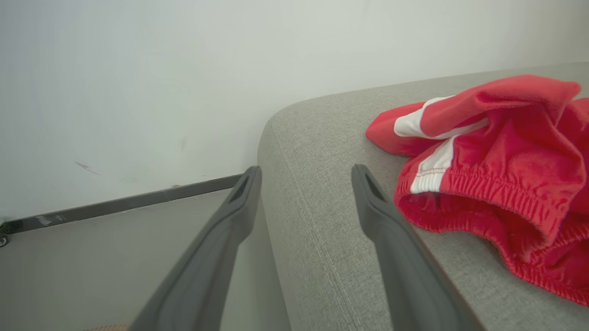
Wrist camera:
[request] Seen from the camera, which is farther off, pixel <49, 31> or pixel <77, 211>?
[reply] pixel <77, 211>
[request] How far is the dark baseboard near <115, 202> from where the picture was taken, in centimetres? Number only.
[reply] 74.3
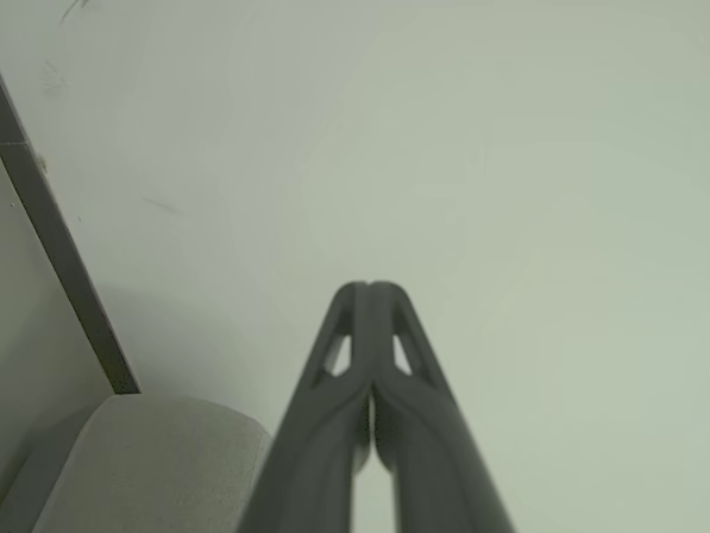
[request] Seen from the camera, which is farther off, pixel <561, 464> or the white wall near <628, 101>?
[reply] pixel <561, 464>
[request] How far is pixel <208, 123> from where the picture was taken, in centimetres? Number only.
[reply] 47.2
